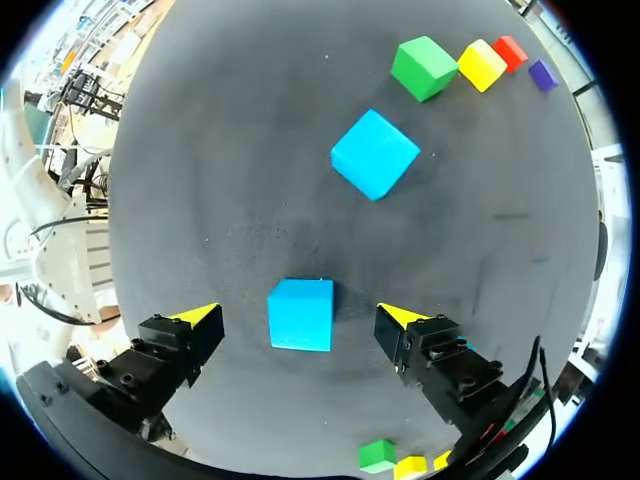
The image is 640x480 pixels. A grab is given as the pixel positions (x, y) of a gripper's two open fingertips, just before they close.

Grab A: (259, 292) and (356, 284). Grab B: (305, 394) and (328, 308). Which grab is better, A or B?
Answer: A

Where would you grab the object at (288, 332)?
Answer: [[263, 302], [354, 306]]

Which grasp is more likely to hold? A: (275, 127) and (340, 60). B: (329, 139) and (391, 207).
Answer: B

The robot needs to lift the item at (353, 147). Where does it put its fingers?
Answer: [[333, 132], [406, 197]]

